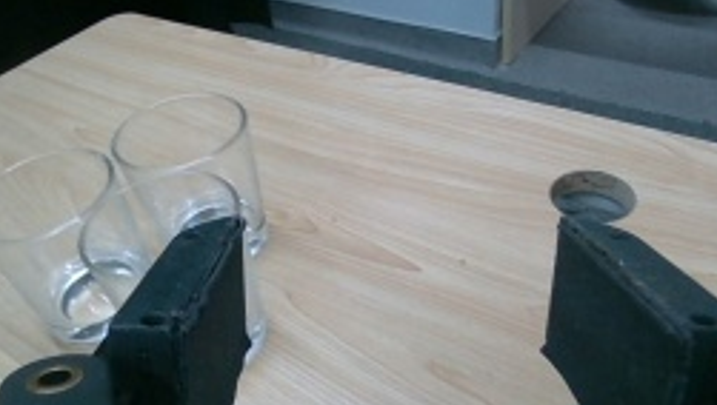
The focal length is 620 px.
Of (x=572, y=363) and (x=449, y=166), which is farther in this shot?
(x=449, y=166)

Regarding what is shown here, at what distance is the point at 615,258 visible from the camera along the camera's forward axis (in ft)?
0.279

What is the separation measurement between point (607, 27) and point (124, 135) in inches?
66.24

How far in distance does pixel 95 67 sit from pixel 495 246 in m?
0.433

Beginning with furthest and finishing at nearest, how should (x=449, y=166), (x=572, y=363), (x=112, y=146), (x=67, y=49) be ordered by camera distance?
1. (x=67, y=49)
2. (x=449, y=166)
3. (x=112, y=146)
4. (x=572, y=363)

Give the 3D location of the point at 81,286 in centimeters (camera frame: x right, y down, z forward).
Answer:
(-14.1, 4.3, 31.1)

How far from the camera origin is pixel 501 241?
36.1 cm

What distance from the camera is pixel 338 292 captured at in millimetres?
343

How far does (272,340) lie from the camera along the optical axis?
0.323m

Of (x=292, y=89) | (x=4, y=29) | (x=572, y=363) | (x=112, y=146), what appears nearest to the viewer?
(x=572, y=363)

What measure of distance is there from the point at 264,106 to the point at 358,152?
0.352ft

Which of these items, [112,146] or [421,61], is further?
[421,61]

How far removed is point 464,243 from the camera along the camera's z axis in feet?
1.184

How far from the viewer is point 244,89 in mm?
525

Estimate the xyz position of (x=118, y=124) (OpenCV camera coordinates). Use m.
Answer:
(-0.197, -0.064, 0.508)

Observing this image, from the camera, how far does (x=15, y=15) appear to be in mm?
1269

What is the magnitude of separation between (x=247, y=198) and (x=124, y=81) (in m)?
0.279

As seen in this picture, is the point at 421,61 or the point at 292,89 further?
the point at 421,61

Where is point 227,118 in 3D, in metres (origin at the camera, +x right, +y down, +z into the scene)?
(-0.074, -0.047, 0.349)

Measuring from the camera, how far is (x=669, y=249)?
34.2 centimetres

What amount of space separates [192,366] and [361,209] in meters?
0.323

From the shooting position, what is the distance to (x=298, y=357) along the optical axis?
313mm

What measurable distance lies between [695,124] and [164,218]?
4.474ft
